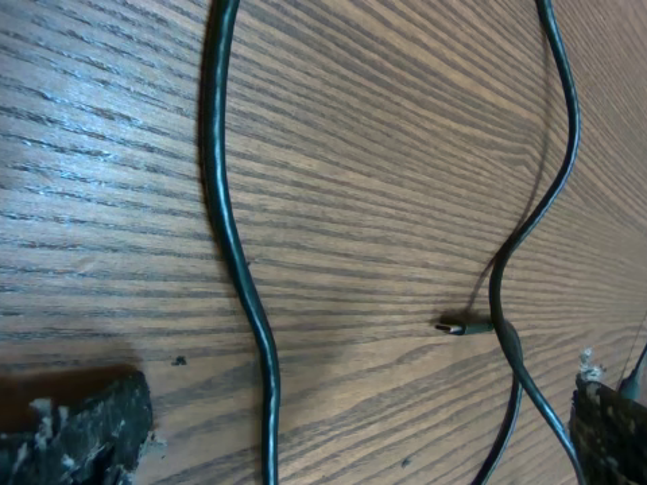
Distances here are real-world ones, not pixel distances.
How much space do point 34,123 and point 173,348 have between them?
53mm

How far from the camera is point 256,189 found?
0.110m

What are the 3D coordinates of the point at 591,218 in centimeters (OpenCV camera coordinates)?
(16.3, -1.4, 25.2)

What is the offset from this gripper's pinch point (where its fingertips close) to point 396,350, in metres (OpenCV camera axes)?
(0.019, 0.005, 0.062)

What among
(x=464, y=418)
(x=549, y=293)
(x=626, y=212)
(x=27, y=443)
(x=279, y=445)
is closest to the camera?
(x=27, y=443)

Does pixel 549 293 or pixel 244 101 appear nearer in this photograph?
pixel 244 101

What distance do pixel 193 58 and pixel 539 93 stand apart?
158 mm

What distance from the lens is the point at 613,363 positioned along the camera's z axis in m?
0.345

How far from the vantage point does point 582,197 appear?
0.782 feet

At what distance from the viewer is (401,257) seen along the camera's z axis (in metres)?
0.148

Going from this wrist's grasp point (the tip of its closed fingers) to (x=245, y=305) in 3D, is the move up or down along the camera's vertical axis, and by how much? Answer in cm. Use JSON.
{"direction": "up", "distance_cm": 1.8}

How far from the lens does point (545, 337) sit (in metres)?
0.241

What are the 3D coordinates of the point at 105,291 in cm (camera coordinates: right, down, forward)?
(-4.4, 1.0, 9.3)

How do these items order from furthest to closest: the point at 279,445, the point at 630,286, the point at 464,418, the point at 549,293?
the point at 630,286 > the point at 549,293 > the point at 464,418 > the point at 279,445

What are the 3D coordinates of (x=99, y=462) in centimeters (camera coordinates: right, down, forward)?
(-4.2, 4.2, 8.6)

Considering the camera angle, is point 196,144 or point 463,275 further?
point 463,275

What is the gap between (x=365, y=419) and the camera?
0.153 m

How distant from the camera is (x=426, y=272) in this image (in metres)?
0.159

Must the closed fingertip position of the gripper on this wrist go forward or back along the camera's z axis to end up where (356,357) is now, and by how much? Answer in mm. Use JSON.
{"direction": "forward", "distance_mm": 49}

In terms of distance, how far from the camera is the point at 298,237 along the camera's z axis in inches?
4.75

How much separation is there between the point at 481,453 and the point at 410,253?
0.133 m

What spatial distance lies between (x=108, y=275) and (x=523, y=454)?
26.0 cm

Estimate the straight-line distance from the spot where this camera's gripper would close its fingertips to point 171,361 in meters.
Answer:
0.044

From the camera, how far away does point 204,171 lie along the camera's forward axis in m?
0.100

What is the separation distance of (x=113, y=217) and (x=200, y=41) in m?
0.041

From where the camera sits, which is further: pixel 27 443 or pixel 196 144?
pixel 196 144

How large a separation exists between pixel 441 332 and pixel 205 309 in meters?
0.102
